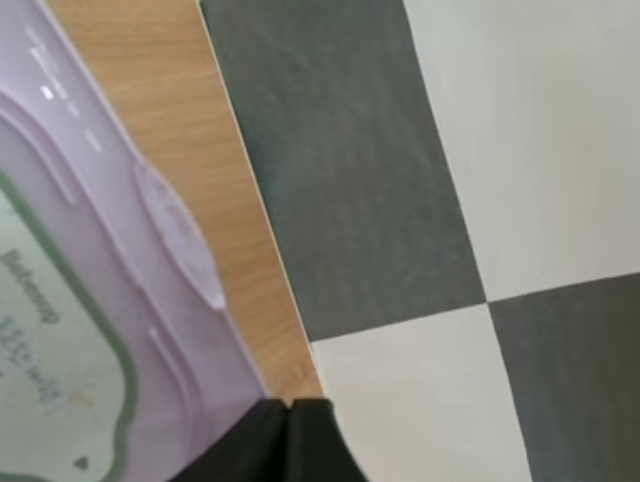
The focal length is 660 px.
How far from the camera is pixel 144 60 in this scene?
10.03 inches

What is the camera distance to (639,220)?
0.171 m

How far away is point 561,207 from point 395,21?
89mm

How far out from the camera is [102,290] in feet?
0.729

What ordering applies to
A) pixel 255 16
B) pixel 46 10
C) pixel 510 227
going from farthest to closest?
pixel 255 16
pixel 46 10
pixel 510 227

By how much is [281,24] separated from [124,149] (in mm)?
78

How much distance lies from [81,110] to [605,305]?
184 mm

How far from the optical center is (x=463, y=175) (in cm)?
22.2

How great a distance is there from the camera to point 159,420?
229 millimetres

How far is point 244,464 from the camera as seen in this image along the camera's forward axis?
0.088m

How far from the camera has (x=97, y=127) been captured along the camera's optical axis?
23.4 centimetres

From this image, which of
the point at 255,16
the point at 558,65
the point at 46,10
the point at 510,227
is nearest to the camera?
the point at 558,65

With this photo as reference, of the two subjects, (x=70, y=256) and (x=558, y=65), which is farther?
(x=70, y=256)

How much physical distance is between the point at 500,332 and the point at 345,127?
96 mm

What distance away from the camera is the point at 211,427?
0.240 m

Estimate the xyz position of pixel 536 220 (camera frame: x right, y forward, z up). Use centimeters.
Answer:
(6.8, 20.3, 0.6)

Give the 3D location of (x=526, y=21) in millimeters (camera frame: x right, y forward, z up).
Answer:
(62, 192, 66)

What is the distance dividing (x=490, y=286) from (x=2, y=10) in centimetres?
18.6

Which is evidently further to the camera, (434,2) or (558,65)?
(434,2)

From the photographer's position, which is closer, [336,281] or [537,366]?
[537,366]

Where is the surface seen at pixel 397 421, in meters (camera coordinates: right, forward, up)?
(0.031, 0.258, -0.072)

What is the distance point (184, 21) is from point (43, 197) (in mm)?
101

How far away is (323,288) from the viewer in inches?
10.60
